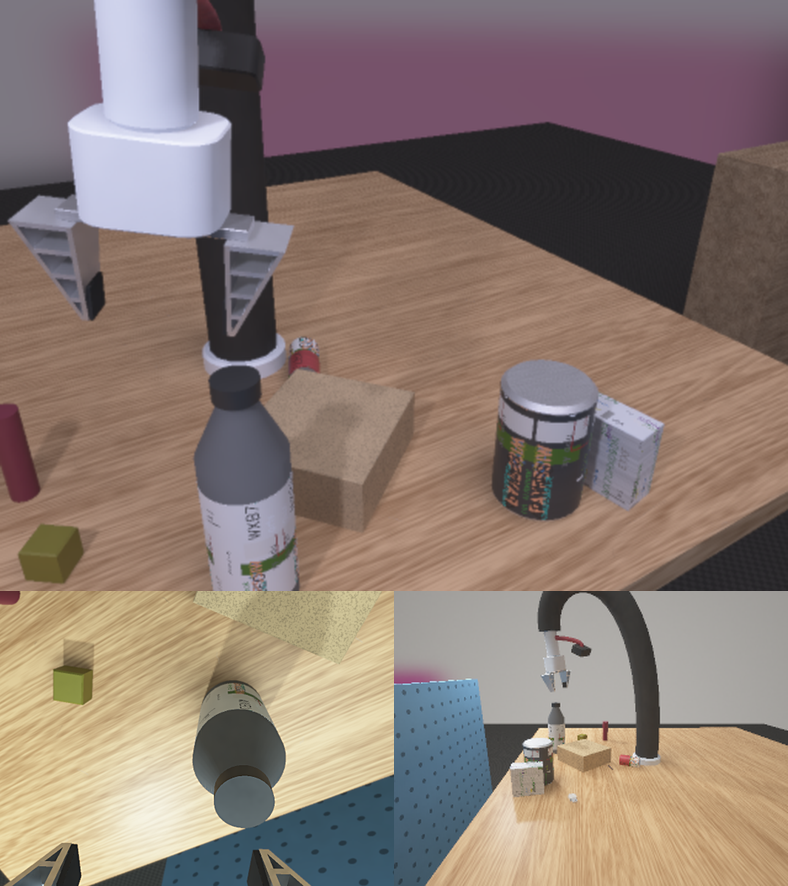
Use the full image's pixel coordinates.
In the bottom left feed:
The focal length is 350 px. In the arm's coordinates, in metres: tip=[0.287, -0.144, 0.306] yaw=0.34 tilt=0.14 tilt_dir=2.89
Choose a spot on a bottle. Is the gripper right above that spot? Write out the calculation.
Bottle: pixel (238, 753)
Spot straight below the gripper: (195, 716)
Offset right in the picture ≈ 0.030 m
Offset up in the picture ≈ 0.023 m (measured parallel to the ground, though from here the point appears below the landing spot)
Picture right, in the arm's axes = (cos(yaw), sin(yaw)) = (cos(0.34), sin(0.34)) = (0.943, 0.333)
Picture up, in the arm's axes = (-sin(yaw), cos(yaw)) = (-0.333, 0.943)
Move = offset right · picture right + offset up · picture up = 0.030 · (0.943, 0.333) + 0.023 · (-0.333, 0.943) = (0.021, 0.032) m
Goal = tip + move = (0.287, -0.144) + (0.021, 0.032) = (0.308, -0.112) m
Distance to move = √(0.021² + 0.032²) = 0.038 m
Lined up (within 0.02 m)? 0.038 ≥ 0.02, so no
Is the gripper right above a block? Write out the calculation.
Block: pixel (72, 685)
Spot straight below the gripper: (195, 716)
Offset right in the picture ≈ -0.111 m
Offset up in the picture ≈ 0.029 m
Picture right, in the arm's axes = (cos(yaw), sin(yaw)) = (cos(0.34), sin(0.34)) = (0.943, 0.333)
Picture up, in the arm's axes = (-sin(yaw), cos(yaw)) = (-0.333, 0.943)
Move = offset right · picture right + offset up · picture up = -0.111 · (0.943, 0.333) + 0.029 · (-0.333, 0.943) = (-0.114, -0.010) m
Goal = tip + move = (0.287, -0.144) + (-0.114, -0.010) = (0.173, -0.154) m
Distance to move = √((-0.114)² + (-0.010)²) = 0.114 m
Lined up (within 0.02 m)? 0.114 ≥ 0.02, so no
